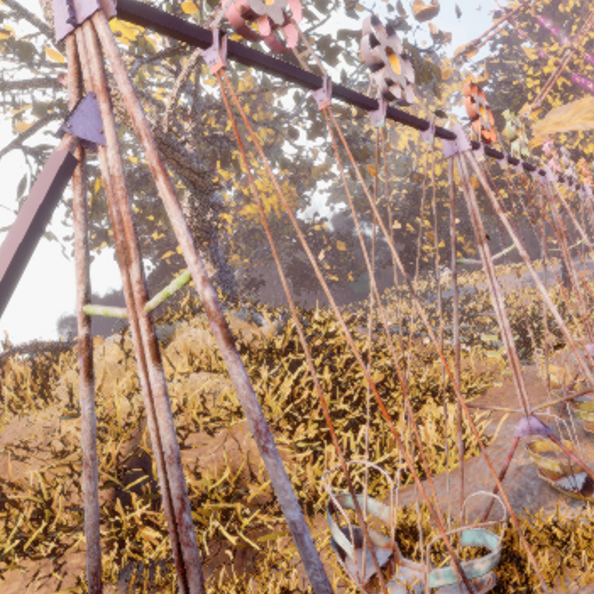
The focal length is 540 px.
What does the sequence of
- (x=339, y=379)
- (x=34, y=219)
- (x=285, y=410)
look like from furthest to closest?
(x=339, y=379), (x=285, y=410), (x=34, y=219)

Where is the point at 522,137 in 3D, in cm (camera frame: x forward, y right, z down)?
(1137, 507, -360)

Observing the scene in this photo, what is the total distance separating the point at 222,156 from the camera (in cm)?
3515

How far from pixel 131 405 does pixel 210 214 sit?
14055 mm

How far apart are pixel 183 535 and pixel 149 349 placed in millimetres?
978

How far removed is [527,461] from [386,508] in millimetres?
5052

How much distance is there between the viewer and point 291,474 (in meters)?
11.5

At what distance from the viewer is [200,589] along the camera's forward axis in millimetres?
3036

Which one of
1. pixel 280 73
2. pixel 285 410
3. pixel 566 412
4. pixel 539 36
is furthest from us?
pixel 539 36

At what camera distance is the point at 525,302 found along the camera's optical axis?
45492 millimetres

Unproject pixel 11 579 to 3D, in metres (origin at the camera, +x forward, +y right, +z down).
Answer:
(11.54, -5.26, 5.22)

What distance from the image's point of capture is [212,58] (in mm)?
4023

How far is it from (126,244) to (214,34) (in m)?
1.90

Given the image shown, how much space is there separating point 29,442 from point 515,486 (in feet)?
35.5

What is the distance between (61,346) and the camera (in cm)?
1991

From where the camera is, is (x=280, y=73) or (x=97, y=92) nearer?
(x=97, y=92)

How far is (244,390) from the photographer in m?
2.68

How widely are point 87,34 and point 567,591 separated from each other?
767cm

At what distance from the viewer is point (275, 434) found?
12280 mm

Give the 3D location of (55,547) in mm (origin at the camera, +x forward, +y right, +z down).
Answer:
(11648, -4552, 4735)

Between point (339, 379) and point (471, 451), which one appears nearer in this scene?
point (471, 451)

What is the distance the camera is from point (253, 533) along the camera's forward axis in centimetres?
1092

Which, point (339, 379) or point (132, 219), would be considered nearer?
point (132, 219)
